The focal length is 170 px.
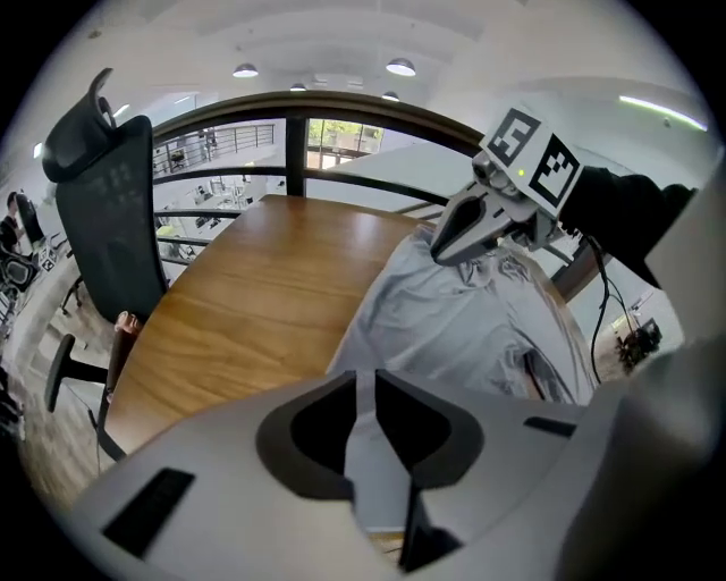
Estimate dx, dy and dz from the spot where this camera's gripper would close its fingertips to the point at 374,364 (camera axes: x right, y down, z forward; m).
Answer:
(0.005, 0.035, 0.080)

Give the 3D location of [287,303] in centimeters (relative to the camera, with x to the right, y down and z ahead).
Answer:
(-11.0, 2.0, 23.4)

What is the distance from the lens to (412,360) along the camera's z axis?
0.19 m

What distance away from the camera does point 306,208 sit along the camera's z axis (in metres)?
0.42

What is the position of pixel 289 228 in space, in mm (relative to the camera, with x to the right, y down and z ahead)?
(-164, -136, 351)

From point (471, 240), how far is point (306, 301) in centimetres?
23.0

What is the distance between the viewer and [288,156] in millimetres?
418

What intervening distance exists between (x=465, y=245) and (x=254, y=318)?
11.15 inches

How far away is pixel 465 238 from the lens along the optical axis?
17.7cm

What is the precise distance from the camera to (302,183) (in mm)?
491

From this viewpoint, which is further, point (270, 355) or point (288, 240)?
point (288, 240)

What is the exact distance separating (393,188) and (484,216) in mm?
421

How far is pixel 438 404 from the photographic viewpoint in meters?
0.06

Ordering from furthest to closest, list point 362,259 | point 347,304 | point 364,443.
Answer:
1. point 362,259
2. point 347,304
3. point 364,443

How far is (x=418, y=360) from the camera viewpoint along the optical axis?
194 millimetres

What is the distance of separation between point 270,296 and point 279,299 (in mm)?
15

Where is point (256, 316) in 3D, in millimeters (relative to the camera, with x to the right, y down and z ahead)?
(-147, 37, 212)

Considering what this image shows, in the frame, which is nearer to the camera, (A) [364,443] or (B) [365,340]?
(A) [364,443]

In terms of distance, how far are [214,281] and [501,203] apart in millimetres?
412

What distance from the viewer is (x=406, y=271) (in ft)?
0.91

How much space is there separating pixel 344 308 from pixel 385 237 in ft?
0.70

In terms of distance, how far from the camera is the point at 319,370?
0.18 meters

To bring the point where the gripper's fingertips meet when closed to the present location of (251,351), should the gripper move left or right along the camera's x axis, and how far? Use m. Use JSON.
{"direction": "left", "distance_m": 0.146}

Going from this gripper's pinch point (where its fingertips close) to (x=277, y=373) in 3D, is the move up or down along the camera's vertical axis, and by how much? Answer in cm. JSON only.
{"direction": "down", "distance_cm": 4.4}

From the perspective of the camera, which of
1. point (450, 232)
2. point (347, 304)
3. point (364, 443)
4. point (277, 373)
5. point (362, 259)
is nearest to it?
point (364, 443)

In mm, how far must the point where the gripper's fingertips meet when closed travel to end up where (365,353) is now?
92

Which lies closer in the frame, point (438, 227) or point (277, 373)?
point (277, 373)
